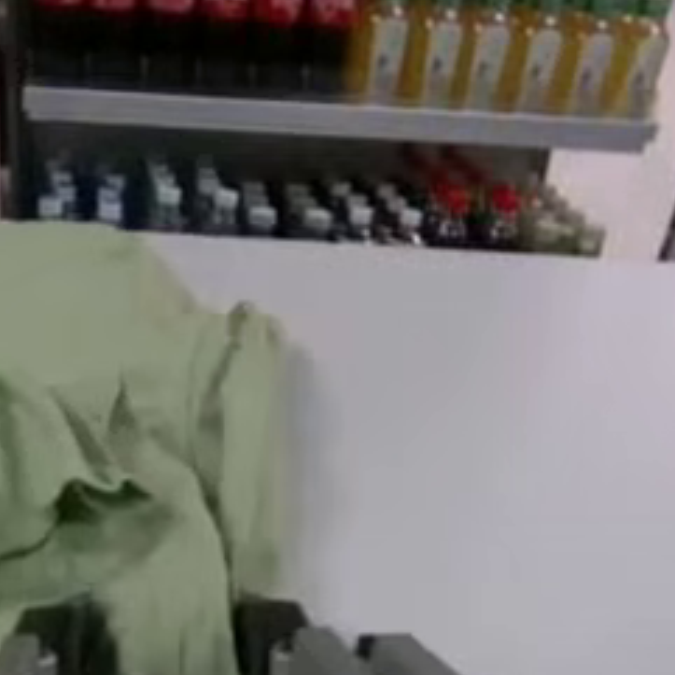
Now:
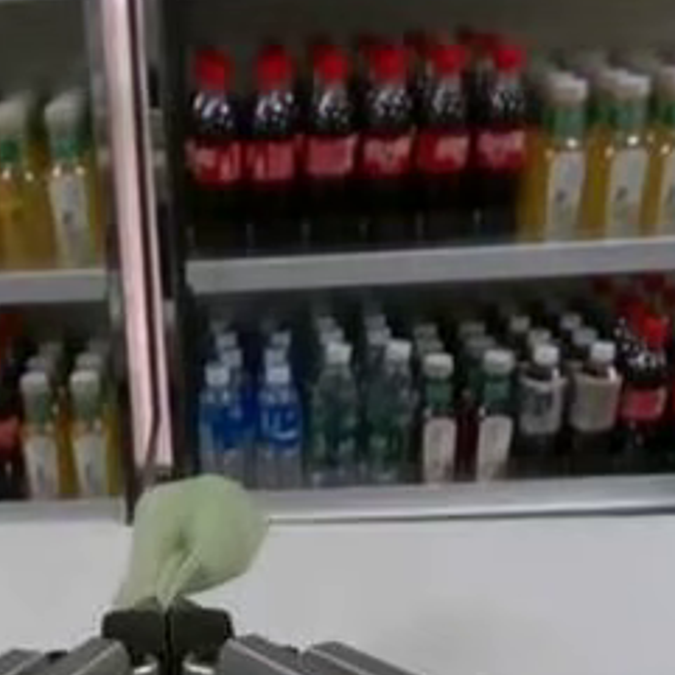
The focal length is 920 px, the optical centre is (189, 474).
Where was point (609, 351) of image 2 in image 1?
[416, 218]
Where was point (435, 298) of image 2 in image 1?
[264, 159]
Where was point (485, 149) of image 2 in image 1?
[318, 4]
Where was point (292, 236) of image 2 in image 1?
[130, 72]
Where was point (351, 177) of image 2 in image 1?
[190, 16]
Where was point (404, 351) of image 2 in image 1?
[232, 199]
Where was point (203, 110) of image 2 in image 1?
out of view
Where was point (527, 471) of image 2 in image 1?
hidden
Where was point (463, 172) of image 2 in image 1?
[295, 24]
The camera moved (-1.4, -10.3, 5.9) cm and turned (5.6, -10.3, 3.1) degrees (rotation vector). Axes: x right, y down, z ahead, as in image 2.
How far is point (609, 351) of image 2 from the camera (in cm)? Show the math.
Same point in image 1: (416, 218)
Lens distortion: small
With the camera's turn undone = (416, 218) rotated by (-5.6, 10.3, -3.1) degrees = (581, 283)
Disparity in y = 283 − 351 = -68 px
Pixels from centre = 283 − 474 = -191 px
Depth = (focal length × move down − pixels from centre × move ahead) / disparity = (920 × (-10.3) − (-191) × 5.9) / (-68) = (-9476 − (-1126.9)) / (-68) = -8349.1 / (-68) = 122.8 cm
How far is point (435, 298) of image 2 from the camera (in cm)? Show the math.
Same point in image 1: (264, 159)
Lens distortion: small
With the camera's turn undone = (264, 159) rotated by (-5.6, 10.3, -3.1) degrees = (415, 241)
Disparity in y = 241 − 298 = -57 px
Pixels from centre = 241 − 474 = -233 px
Depth = (focal length × move down − pixels from centre × move ahead) / disparity = (920 × (-10.3) − (-233) × 5.9) / (-57) = (-9476 − (-1374.7)) / (-57) = -8101.3 / (-57) = 142.1 cm
